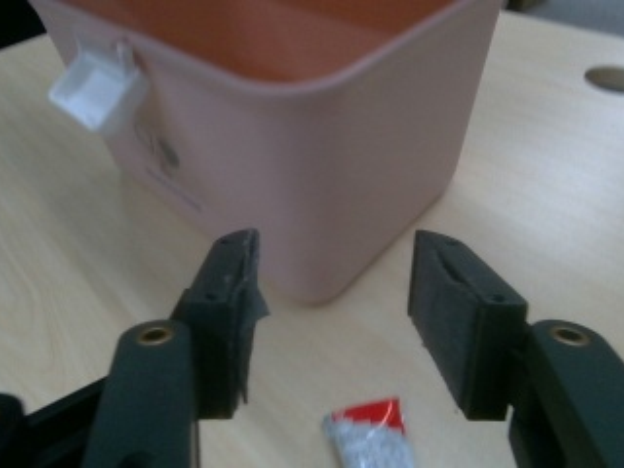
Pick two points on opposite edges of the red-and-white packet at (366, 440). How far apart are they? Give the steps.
Actual span ≈ 3.0 cm
Opposite edges: (334, 447), (404, 432)
Span in pixels = √((404 − 334)² + (447 − 432)²) = 72 px
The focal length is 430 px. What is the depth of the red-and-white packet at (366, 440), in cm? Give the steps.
Distance = focal length × actual span / span in pixels = 430 × 3.0 / 72 = 17.9 cm
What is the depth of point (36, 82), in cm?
43.6
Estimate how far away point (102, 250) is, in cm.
26.7
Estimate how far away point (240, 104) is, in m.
0.141
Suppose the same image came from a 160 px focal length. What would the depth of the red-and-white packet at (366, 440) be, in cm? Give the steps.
Distance = focal length × actual span / span in pixels = 160 × 3.0 / 72 = 6.7 cm
